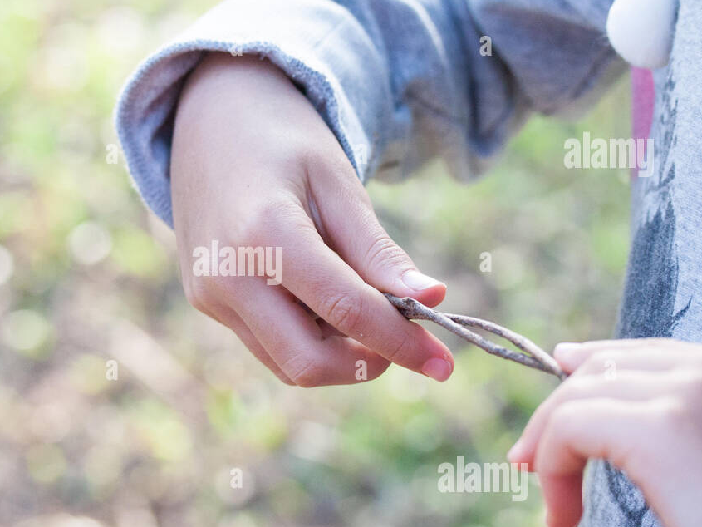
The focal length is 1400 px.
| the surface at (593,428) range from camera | 33.8 cm. |
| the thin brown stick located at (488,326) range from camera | 40.0 cm. |
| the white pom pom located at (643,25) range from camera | 43.2 cm. |
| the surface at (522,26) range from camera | 50.0 cm. |
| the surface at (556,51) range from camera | 51.0 cm. |
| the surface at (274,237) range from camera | 40.4 cm. |
